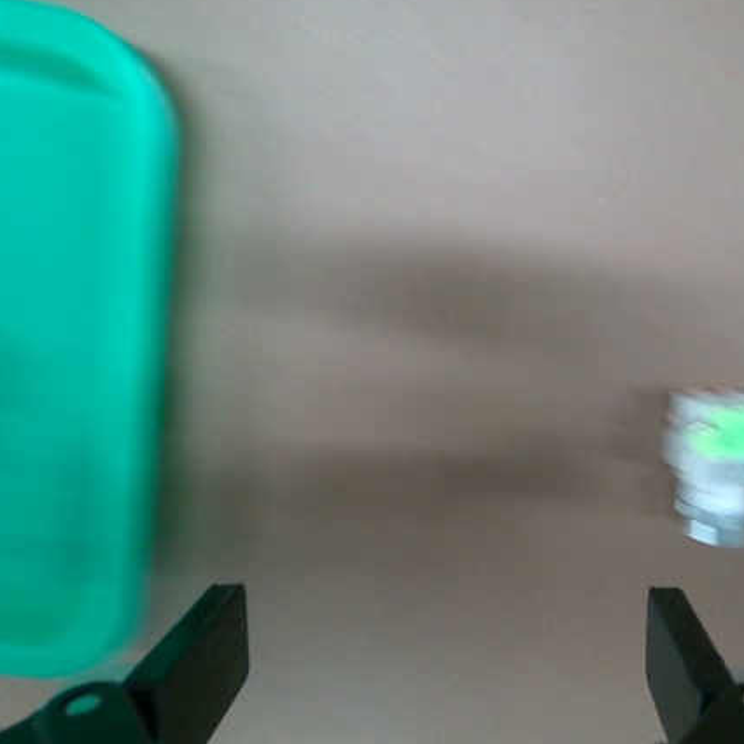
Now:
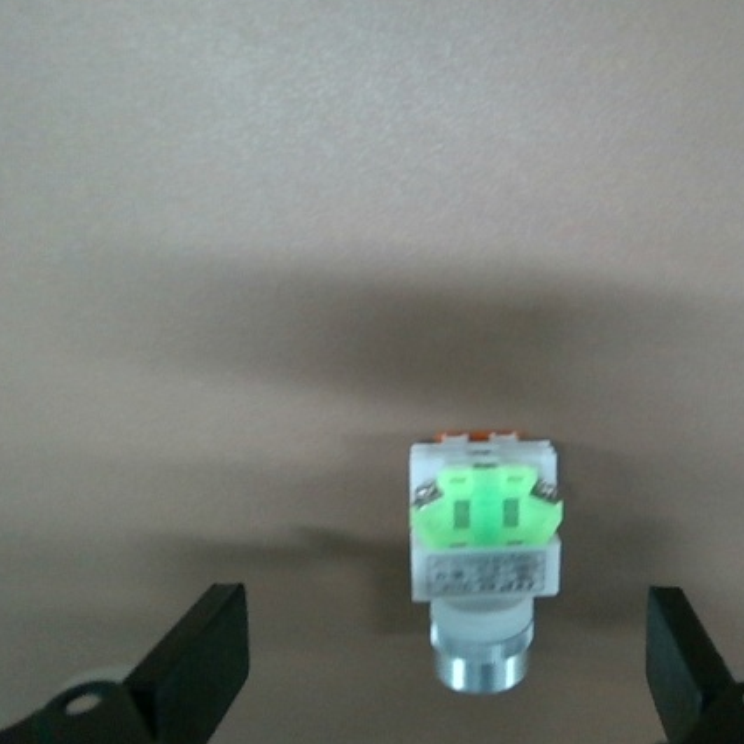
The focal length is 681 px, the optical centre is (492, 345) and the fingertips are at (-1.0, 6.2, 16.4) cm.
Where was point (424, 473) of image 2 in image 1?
[696, 414]
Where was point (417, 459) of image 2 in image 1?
[686, 405]
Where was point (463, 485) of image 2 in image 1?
[728, 422]
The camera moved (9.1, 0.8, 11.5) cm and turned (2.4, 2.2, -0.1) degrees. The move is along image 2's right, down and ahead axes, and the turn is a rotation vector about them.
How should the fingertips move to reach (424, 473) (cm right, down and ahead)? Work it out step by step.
Same point in image 1: (696, 414)
Lens distortion: small
With the camera's turn undone = (696, 414) rotated by (-2.4, -2.2, 0.1) degrees = (669, 442)
Shift in x = 669 - 424 = 245 px
Pixels from centre = 669 - 492 = 177 px
Depth = (focal length * move right - pixels from centre * move ahead) / shift = (681 * 9.1 - 177 * 11.5) / 245 = (6197.1 - 2035.5) / 245 = 4161.6 / 245 = 17.0 cm
Right of the camera = (x - centre x) * depth / focal length = (424 - 492) * 17.0 / 681 = -1.7 cm
Down from the camera = (y - centre y) * depth / focal length = (473 - 345) * 17.0 / 681 = 3.2 cm
From the fingertips = (right, down, depth) - fingertips = (-1.7, 3.2, 17.0) - (-1.0, 6.2, 16.4) = (-0.7, -3.0, 0.6) cm
Would the fingertips close on that exact spot? no
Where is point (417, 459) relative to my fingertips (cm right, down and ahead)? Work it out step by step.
Same point in image 1: (686, 405)
Lens distortion: small
With the camera's turn undone = (686, 405) rotated by (-2.4, -2.2, 0.1) degrees = (659, 433)
Shift in x = 659 - 417 = 242 px
Pixels from centre = 659 - 492 = 167 px
Depth = (focal length * move right - pixels from centre * move ahead) / shift = (681 * 9.1 - 167 * 11.5) / 242 = (6197.1 - 1920.5) / 242 = 4276.6 / 242 = 17.7 cm
Right of the camera = (x - centre x) * depth / focal length = (417 - 492) * 17.7 / 681 = -1.9 cm
Down from the camera = (y - centre y) * depth / focal length = (459 - 345) * 17.7 / 681 = 3.0 cm
From the fingertips = (right, down, depth) - fingertips = (-1.9, 3.0, 17.7) - (-1.0, 6.2, 16.4) = (-0.9, -3.2, 1.3) cm
Would the fingertips close on that exact spot? no
